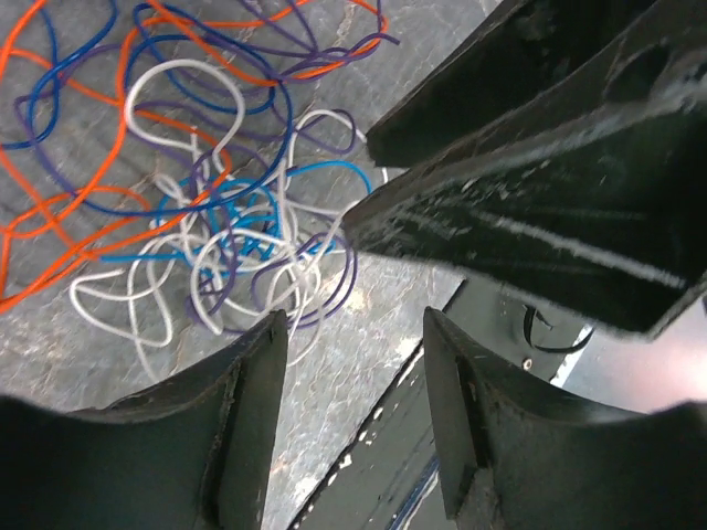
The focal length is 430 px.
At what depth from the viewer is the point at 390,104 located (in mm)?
229

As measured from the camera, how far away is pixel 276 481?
223 mm

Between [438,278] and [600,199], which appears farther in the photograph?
[438,278]

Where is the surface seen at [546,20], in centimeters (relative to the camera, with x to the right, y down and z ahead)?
(4.4, -5.8, 10.0)

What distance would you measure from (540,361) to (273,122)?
0.783 feet

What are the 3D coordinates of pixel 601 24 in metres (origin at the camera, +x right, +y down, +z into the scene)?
(0.056, -0.056, 0.099)

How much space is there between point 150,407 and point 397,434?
20.9 cm

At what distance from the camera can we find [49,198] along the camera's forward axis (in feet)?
0.54

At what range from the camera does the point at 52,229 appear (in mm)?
166

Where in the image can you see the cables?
(221,210)

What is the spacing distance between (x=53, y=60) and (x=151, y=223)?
0.222 feet

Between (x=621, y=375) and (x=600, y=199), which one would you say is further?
(x=621, y=375)

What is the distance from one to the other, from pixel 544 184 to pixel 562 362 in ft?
0.88

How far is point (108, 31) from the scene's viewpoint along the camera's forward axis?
0.549 ft

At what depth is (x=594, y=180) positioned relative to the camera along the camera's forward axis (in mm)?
85

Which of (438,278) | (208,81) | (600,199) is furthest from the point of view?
(438,278)

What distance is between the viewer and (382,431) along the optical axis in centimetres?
25.0

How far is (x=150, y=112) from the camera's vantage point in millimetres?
177
